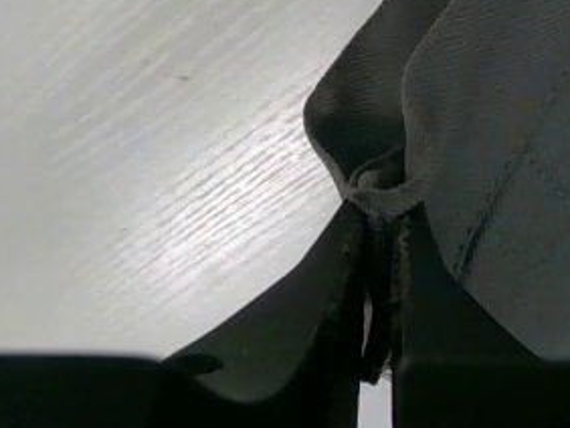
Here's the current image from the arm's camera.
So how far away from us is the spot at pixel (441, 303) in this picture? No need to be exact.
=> 9 cm.
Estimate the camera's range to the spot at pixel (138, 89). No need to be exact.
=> 26 cm.
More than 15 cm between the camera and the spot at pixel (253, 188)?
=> Yes.
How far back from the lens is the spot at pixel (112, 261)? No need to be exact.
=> 28 cm.
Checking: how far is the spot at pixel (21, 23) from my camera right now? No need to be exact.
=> 26 cm.
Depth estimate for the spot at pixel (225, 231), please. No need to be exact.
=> 27 cm.
